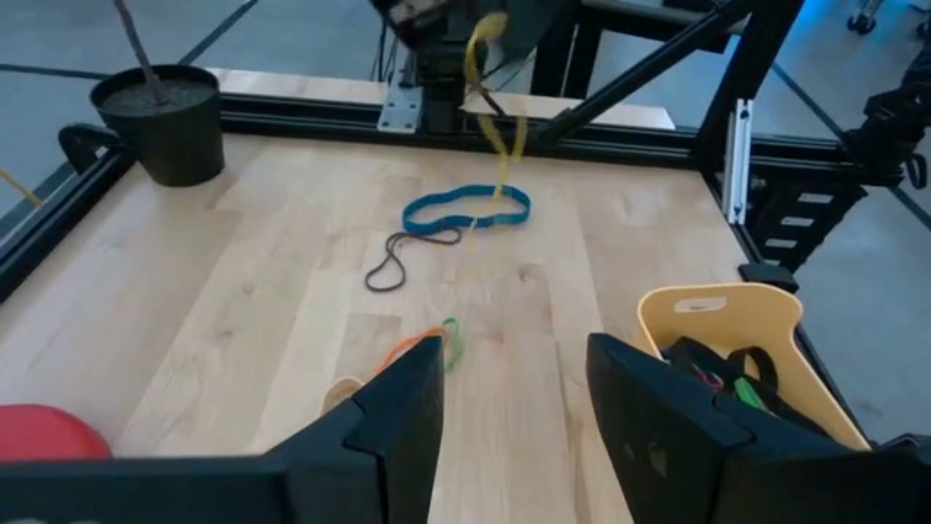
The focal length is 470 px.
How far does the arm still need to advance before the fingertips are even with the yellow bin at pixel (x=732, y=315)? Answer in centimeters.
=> 26.1 cm
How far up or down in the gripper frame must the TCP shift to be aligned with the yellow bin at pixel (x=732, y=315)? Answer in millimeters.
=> down: 117 mm
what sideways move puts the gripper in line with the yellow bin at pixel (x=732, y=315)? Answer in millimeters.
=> right: 210 mm
